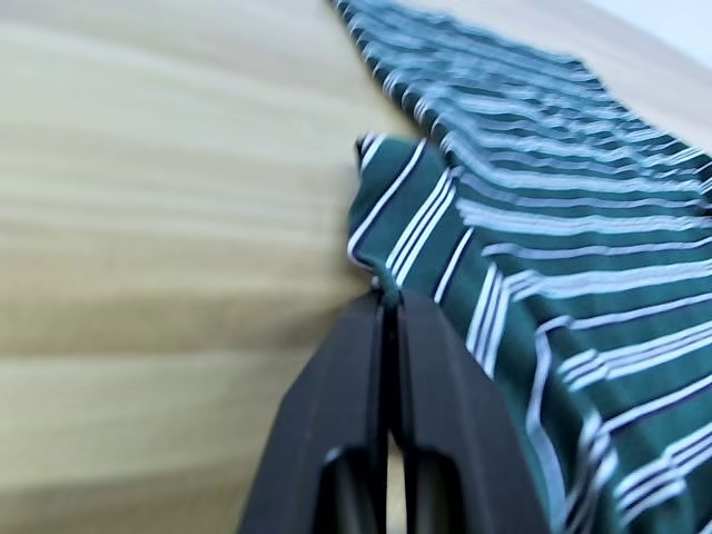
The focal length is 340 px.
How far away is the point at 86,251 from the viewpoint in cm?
11.0

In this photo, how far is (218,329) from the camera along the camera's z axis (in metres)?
0.110

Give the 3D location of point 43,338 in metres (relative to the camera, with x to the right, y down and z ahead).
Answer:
(-0.090, 0.015, 0.094)

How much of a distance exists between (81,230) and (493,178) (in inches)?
6.95

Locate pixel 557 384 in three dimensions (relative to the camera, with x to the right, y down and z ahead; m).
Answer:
(0.073, 0.037, 0.127)

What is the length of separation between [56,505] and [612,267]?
0.765 ft

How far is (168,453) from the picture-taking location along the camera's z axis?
0.296 ft

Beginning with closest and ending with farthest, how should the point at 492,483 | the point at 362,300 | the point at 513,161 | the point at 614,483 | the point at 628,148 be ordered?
the point at 492,483, the point at 362,300, the point at 614,483, the point at 513,161, the point at 628,148

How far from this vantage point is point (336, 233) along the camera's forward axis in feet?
0.442

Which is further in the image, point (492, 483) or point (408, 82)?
point (408, 82)

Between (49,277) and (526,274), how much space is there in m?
0.176

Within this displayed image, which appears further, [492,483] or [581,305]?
[581,305]

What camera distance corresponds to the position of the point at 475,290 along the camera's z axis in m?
0.133

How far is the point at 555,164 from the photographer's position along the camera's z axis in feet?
0.669

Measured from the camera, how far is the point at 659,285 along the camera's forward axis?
0.602ft

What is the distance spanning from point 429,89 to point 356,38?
6.2 cm

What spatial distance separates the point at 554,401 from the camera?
12.3 centimetres

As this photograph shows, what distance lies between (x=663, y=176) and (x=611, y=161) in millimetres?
58

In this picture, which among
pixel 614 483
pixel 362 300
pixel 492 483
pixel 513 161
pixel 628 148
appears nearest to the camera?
pixel 492 483

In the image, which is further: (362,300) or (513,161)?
(513,161)

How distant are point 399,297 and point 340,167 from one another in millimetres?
92

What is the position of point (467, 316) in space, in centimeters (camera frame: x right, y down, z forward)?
(4.0, 1.1, 12.7)

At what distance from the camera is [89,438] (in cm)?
8.7
